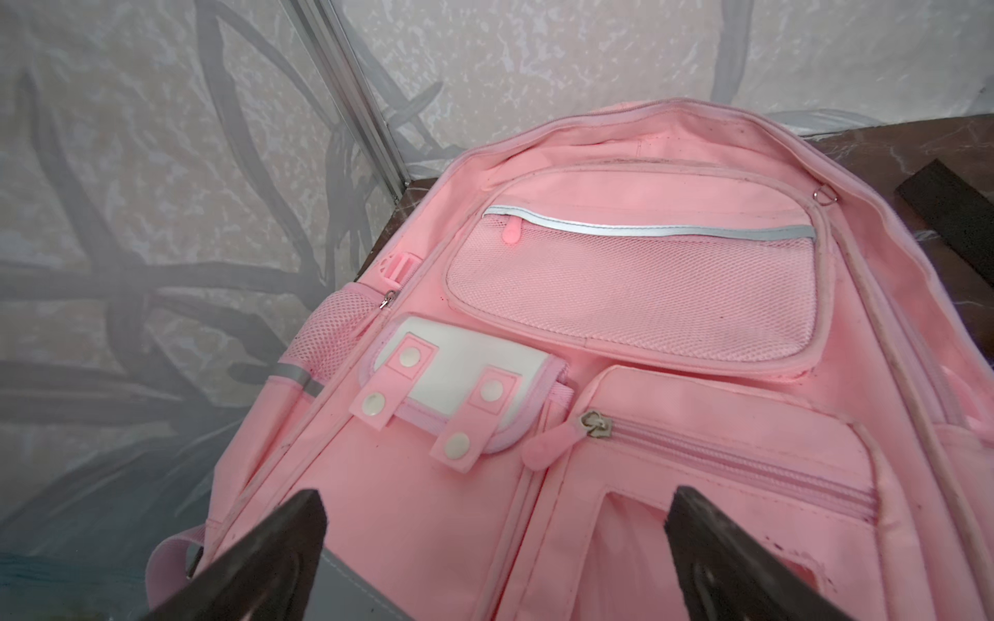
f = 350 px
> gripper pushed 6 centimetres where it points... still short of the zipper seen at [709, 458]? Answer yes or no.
no
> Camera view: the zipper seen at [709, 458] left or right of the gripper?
right
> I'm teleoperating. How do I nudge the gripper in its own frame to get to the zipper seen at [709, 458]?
8.6 centimetres right, then 2.5 centimetres down, then 3.7 centimetres forward
